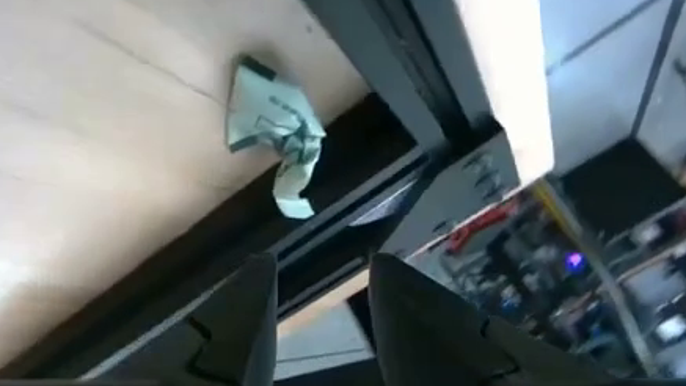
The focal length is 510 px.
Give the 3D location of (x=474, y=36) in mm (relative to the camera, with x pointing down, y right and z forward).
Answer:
(-42, 35, 143)

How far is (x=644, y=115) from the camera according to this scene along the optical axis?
10.446 feet

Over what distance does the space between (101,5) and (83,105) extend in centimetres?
2.3

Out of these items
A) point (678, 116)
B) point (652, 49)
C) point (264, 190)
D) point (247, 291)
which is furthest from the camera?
point (678, 116)

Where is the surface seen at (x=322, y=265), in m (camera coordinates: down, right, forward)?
(0.027, -0.008, 0.193)

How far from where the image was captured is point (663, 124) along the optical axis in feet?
11.20

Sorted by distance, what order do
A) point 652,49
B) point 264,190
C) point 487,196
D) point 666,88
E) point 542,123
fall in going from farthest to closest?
1. point 666,88
2. point 652,49
3. point 542,123
4. point 487,196
5. point 264,190

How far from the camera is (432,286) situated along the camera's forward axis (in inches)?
3.55

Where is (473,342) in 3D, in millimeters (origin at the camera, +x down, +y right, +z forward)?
(20, 17, 70)

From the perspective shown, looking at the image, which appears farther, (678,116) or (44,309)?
(678,116)

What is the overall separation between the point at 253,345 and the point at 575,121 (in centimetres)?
300.8

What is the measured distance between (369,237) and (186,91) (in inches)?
3.74

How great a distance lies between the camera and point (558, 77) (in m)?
2.22

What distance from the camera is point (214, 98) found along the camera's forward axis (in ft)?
0.36

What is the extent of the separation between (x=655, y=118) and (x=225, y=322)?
12.283ft

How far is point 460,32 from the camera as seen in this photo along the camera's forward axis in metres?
0.10

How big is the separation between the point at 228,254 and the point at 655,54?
287.8cm

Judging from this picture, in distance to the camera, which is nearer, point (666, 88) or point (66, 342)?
point (66, 342)

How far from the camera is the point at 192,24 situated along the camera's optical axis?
0.09m

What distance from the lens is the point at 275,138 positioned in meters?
0.12

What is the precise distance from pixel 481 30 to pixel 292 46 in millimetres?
59

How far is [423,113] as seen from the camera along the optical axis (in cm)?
11.8

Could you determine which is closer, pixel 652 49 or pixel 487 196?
pixel 487 196
